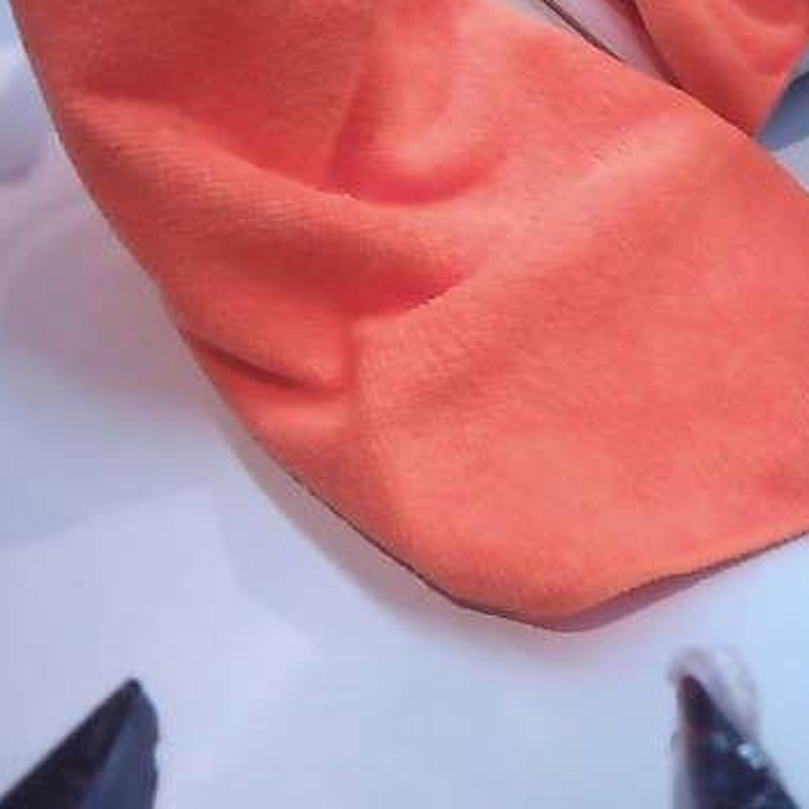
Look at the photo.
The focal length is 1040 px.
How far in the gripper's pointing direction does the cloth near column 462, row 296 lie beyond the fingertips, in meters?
Around 0.148 m forward.
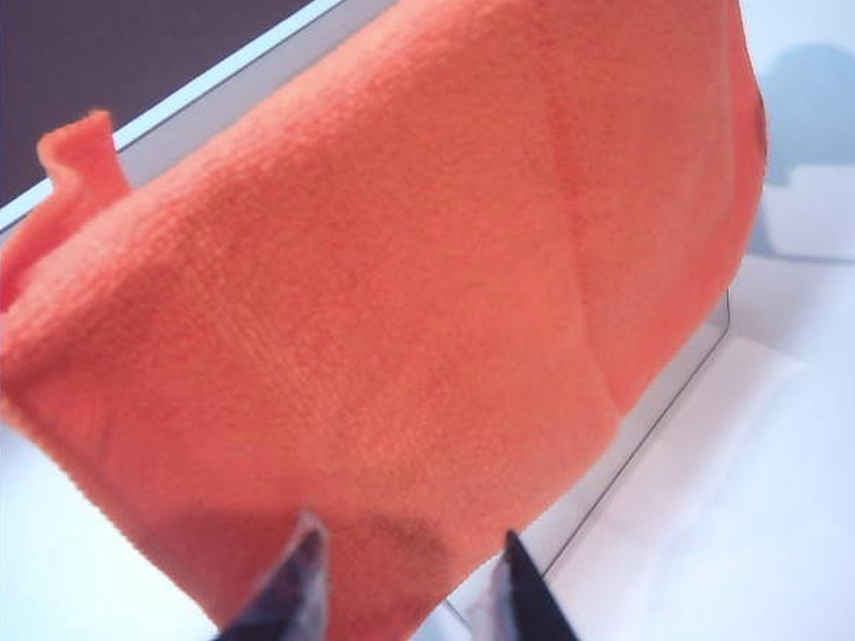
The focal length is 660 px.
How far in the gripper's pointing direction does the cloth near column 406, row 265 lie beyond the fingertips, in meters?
Around 0.067 m forward.
